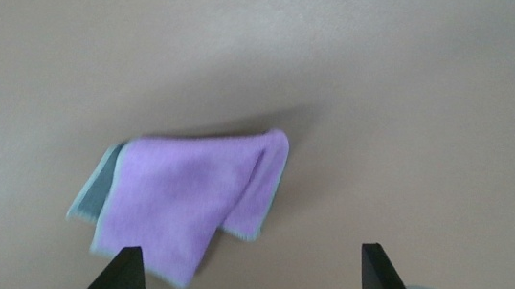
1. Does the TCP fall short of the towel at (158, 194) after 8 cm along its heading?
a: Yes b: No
a
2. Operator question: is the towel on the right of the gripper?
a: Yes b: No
b
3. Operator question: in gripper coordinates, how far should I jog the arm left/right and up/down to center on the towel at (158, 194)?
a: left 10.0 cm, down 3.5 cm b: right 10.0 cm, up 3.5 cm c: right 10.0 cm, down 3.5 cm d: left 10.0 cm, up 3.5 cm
a
